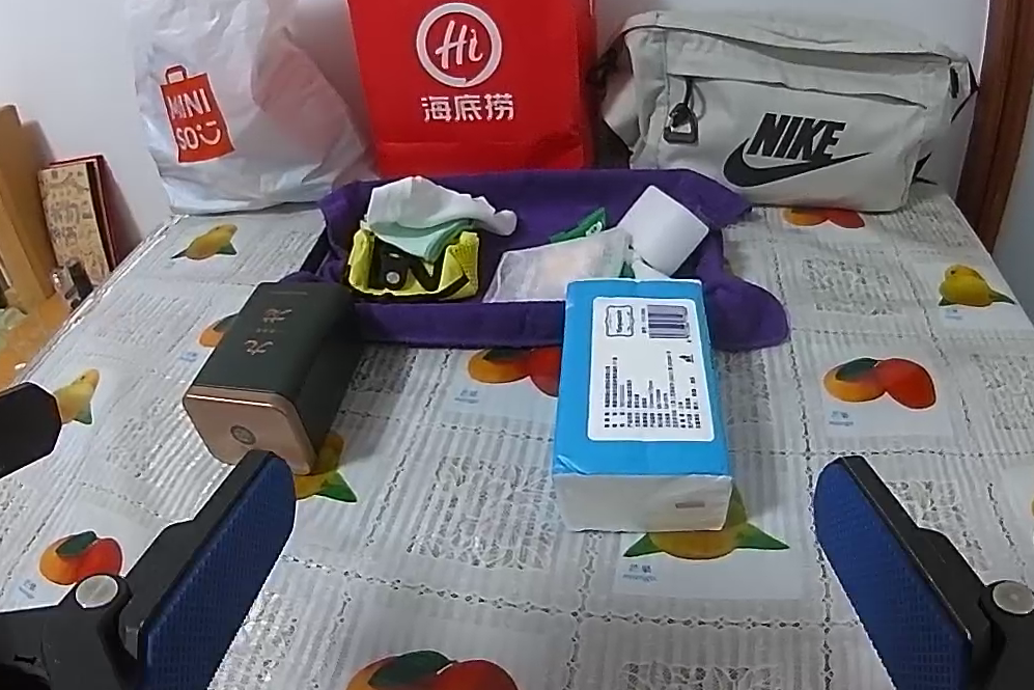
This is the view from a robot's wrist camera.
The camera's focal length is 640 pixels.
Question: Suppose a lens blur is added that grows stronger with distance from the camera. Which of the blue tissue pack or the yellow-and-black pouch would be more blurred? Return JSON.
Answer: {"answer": "the yellow-and-black pouch"}

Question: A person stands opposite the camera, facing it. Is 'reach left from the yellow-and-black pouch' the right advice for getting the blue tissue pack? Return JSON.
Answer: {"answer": "yes"}

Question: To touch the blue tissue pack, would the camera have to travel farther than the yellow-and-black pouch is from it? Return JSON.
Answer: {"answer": "no"}

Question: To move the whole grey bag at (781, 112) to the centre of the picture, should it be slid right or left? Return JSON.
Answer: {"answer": "left"}

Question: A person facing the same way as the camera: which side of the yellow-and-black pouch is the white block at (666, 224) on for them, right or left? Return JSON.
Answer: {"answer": "right"}

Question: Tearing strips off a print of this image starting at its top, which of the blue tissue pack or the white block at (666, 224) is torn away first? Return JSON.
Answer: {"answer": "the white block"}

